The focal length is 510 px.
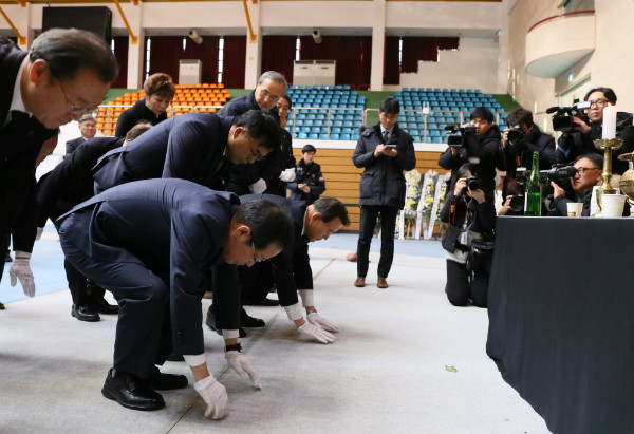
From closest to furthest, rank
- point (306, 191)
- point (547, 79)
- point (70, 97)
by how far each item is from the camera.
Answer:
point (70, 97) → point (306, 191) → point (547, 79)

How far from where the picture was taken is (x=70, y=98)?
38.9 inches

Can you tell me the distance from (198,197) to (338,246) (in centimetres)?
581

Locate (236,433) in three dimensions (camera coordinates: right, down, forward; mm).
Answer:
(-214, 574, 1339)

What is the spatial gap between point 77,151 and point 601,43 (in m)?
8.39

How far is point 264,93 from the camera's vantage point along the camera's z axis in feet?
8.80

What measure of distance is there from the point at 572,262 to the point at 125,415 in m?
1.25

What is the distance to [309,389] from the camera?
1705 millimetres

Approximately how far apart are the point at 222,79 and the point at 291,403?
15693 mm

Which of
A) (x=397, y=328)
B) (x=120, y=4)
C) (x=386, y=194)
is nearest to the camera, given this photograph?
(x=397, y=328)

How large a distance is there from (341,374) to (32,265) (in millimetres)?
3364

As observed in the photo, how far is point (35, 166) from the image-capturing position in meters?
1.67

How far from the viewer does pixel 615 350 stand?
0.96 meters

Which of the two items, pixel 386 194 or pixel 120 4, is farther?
pixel 120 4

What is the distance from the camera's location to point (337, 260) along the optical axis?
217 inches

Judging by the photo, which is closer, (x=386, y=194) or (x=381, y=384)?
(x=381, y=384)

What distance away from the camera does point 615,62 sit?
7.47 meters

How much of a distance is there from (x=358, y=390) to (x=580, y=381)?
2.56 ft

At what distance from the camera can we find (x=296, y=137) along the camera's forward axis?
11.3 metres

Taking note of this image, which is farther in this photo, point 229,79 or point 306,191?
point 229,79

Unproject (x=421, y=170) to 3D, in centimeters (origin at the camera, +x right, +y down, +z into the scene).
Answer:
(215, -96, 1044)

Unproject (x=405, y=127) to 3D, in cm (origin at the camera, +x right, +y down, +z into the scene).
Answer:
(199, -202, 1138)

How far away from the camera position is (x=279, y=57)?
51.1 feet
